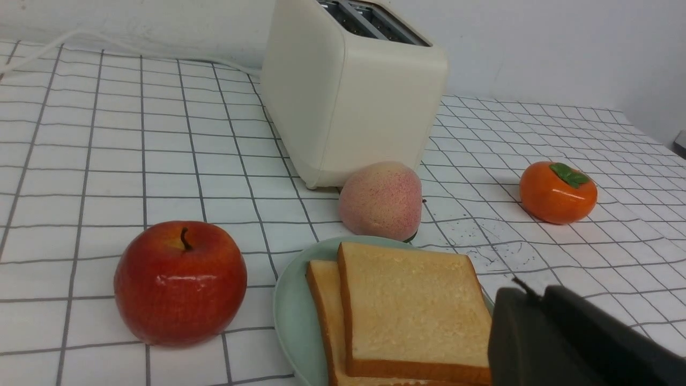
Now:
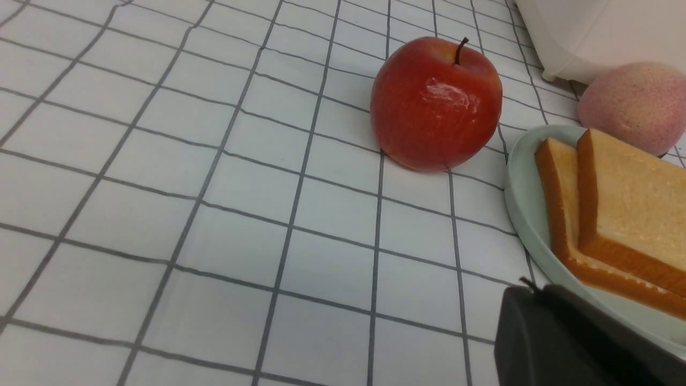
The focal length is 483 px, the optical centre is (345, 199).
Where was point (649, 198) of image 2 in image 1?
[398, 295]
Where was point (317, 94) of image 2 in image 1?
[66, 299]
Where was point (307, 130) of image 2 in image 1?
[58, 347]
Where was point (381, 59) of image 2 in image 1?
[139, 226]
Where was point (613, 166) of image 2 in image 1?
[364, 275]
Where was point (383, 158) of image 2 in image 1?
[149, 347]
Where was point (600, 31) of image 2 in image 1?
[333, 148]
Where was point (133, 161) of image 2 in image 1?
out of view
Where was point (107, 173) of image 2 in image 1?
out of view
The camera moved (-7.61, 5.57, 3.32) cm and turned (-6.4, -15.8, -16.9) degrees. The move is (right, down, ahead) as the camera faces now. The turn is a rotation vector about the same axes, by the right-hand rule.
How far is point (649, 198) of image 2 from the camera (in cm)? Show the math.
In image 1: (398, 295)
Lens distortion: small
Without the rotation = (398, 295) rotated by (6.4, 15.8, 16.9) degrees = (512, 276)
Shift in x = 512 − 649 = -137 px
Pixels from centre = 512 − 345 = 167 px
Depth = (focal length × move right − pixels from centre × move ahead) ÷ shift = (483 × (-7.61) − 167 × 3.32) ÷ (-137) = (-3675.63 − 554.44) ÷ (-137) = -4230.07 ÷ (-137) = 30.9 cm
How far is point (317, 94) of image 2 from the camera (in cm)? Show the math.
In image 1: (66, 299)
Lens distortion: small
Without the rotation = (66, 299) rotated by (6.4, 15.8, 16.9) degrees = (216, 180)
Shift in x = 216 − 317 = -101 px
Pixels from centre = 216 − 345 = -129 px
Depth = (focal length × move right − pixels from centre × move ahead) ÷ shift = (483 × (-7.61) − (-129) × 3.32) ÷ (-101) = (-3675.63 − (-428.28)) ÷ (-101) = -3247.35 ÷ (-101) = 32.2 cm
